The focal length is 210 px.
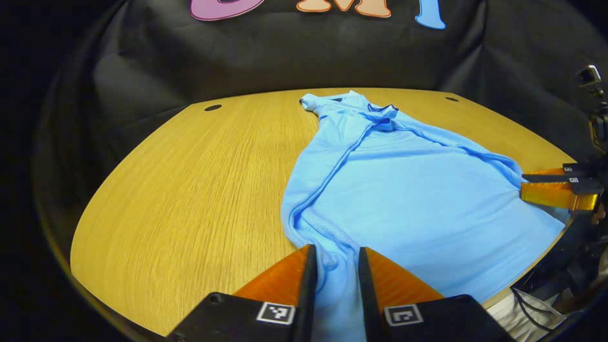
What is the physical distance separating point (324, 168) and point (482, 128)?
16.27 inches

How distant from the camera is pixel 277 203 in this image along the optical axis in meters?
0.204

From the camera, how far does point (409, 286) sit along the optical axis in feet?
0.266

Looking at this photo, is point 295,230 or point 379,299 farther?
point 295,230

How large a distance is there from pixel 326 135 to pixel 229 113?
31.0cm

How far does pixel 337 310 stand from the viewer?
10.4 centimetres

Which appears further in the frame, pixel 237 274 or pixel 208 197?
pixel 208 197

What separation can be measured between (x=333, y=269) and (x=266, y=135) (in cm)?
26.9

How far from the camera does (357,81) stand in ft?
2.109

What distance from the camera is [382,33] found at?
0.529 metres

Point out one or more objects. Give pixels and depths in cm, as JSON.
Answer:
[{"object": "wooden table", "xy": [186, 192], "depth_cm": 22.6}, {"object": "light blue shirt", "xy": [419, 192], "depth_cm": 19.1}]

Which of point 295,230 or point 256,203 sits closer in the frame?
point 295,230

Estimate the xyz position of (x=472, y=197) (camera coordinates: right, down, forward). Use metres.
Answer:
(0.181, 0.034, 0.169)

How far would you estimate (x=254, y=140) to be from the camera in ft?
1.088

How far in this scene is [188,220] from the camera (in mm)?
187

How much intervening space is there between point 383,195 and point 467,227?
9.4 centimetres

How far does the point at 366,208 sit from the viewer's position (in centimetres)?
18.4

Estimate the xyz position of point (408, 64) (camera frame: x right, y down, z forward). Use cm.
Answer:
(36.9, -46.0, 60.6)
